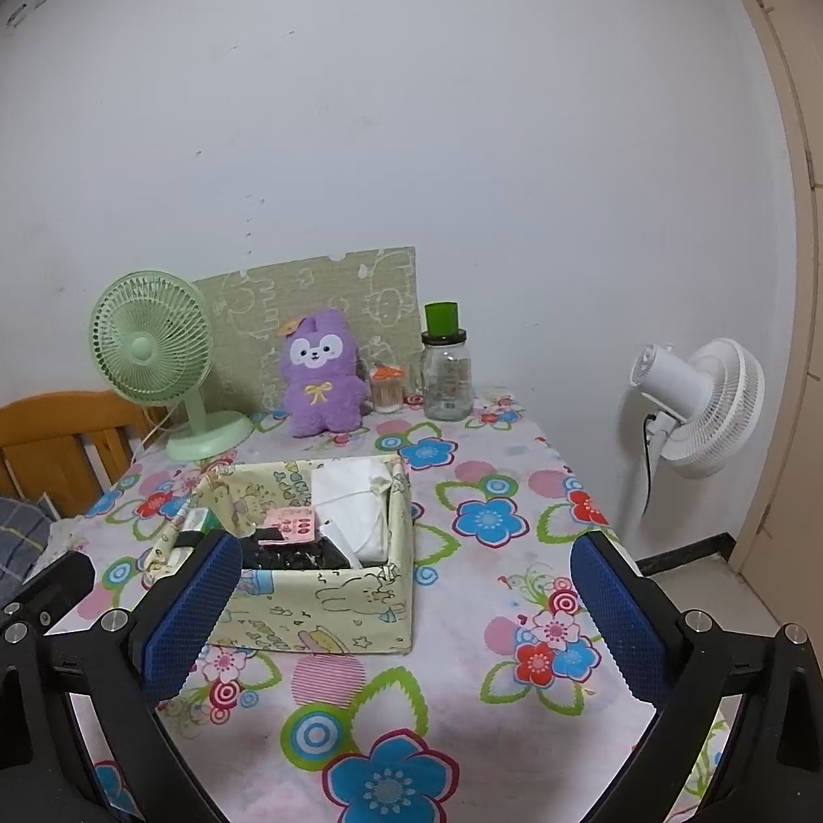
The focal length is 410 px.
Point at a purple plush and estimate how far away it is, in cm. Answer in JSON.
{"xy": [326, 392], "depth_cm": 65.5}
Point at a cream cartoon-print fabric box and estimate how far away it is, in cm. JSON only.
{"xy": [351, 611], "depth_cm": 25.5}
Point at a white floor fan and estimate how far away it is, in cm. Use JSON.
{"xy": [709, 398], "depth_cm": 60.9}
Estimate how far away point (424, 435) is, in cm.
63.3
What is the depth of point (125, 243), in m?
0.636
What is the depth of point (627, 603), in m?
0.075
